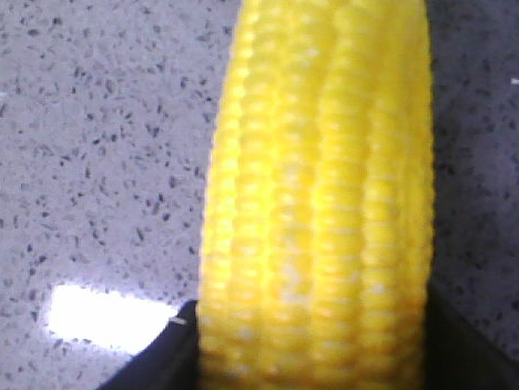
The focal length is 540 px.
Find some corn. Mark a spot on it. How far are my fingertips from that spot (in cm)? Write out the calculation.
Where the fingertips would meet: pixel (317, 339), depth ≈ 11.7 cm
Corn: pixel (318, 158), depth ≈ 9.2 cm
Forward = object depth − fingertip depth = 9.2 − 11.7 = -2.5 cm
Right of the fingertips ≈ 0.0 cm
Down from the fingertips ≈ -3.7 cm
Straight-line distance = √(forward² + right² + down²) = √((-2.5)² + 0.0² + (-3.7)²) = 4.5 cm
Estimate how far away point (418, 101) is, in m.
0.10
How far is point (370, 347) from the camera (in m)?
0.09
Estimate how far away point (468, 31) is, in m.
0.14
